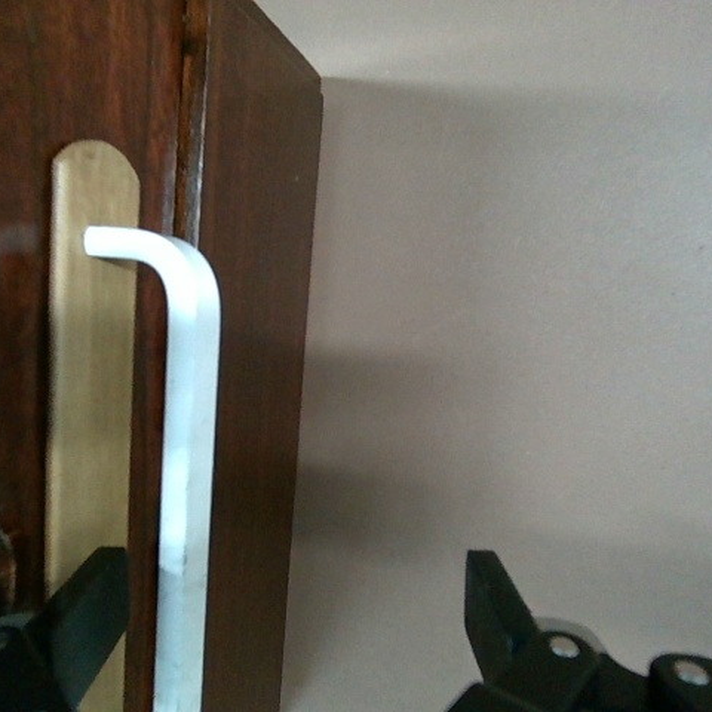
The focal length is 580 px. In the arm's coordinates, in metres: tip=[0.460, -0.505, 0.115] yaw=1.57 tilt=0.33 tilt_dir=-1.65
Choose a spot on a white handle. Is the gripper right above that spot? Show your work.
White handle: pixel (184, 270)
Where the gripper would land: (393, 473)
Error right in the image ≈ -0.011 m
Error up in the image ≈ 0.085 m
Image right, in the arm's axes = (cos(yaw), sin(yaw)) = (cos(1.57), sin(1.57)) = (0.001, 1.000)
Image up, in the arm's axes = (-sin(yaw), cos(yaw)) = (-1.000, 0.001)
Move = error right * image right + error up * image up = -0.011 * (0.001, 1.000) + 0.085 * (-1.000, 0.001) = (-0.085, -0.011) m
New position = tip + move = (0.460, -0.505) + (-0.085, -0.011) = (0.375, -0.516) m
Length of the move = sqrt((-0.085)^2 + (-0.011)^2) = 0.086 m
Lined up (within 0.02 m)? 0.086 >= 0.02, so no
